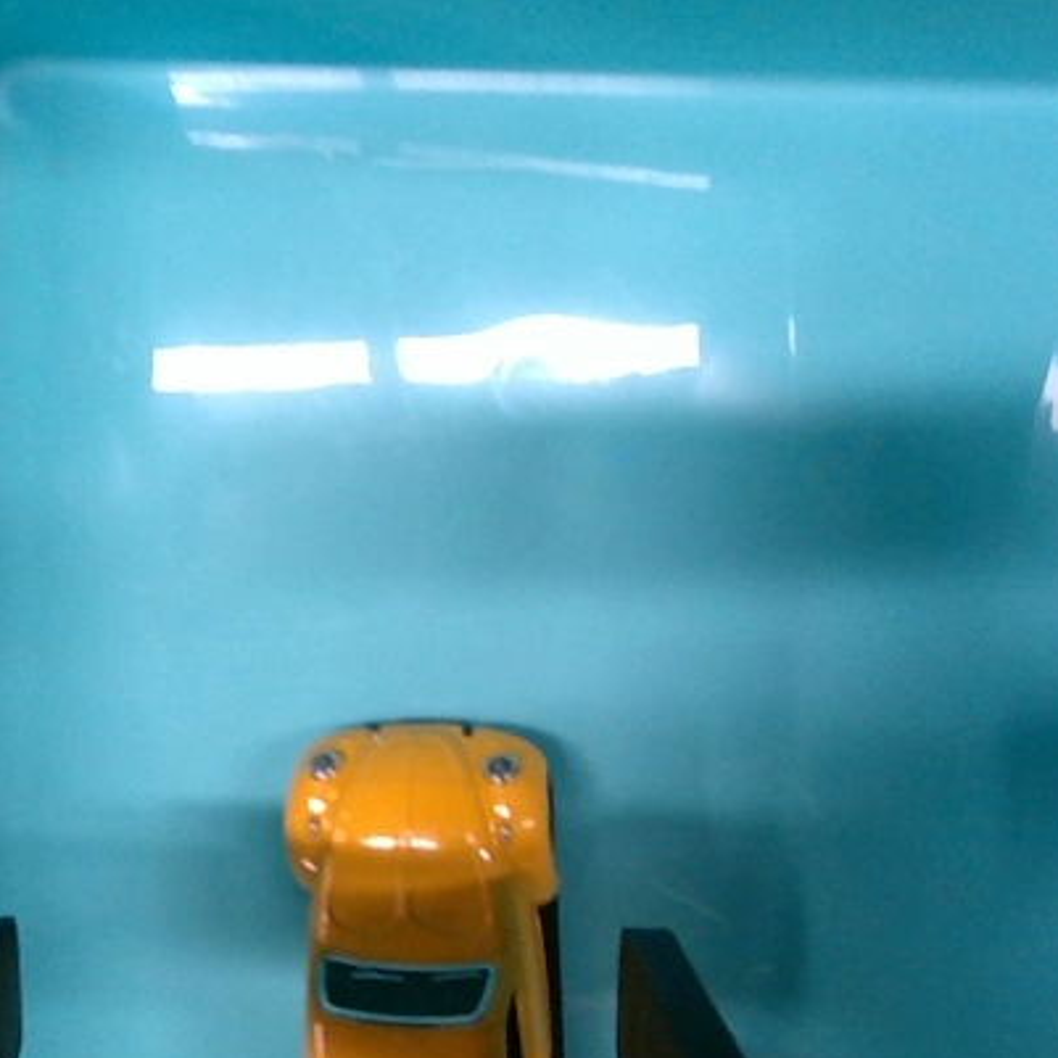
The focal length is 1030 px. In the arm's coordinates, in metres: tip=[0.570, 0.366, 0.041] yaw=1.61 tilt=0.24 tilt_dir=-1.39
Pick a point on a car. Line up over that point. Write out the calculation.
Car: pixel (426, 1014)
Where the gripper would land: (343, 950)
Gap right in the image ≈ 0.015 m
Gap up in the image ≈ -0.010 m
Image right, in the arm's axes = (cos(yaw), sin(yaw)) = (cos(1.61), sin(1.61)) = (-0.039, 0.999)
Image up, in the arm's axes = (-sin(yaw), cos(yaw)) = (-0.999, -0.039)
Move = gap right × image right + gap up × image up = 0.015 × (-0.039, 0.999) + (-0.010) × (-0.999, -0.039) = (0.009, 0.015) m
New position = tip + move = (0.570, 0.366) + (0.009, 0.015) = (0.579, 0.381) m
Distance to move = √(0.009² + 0.015²) = 0.017 m
Lined up before moving (within 0.02 m)? 0.017 < 0.02, so yes
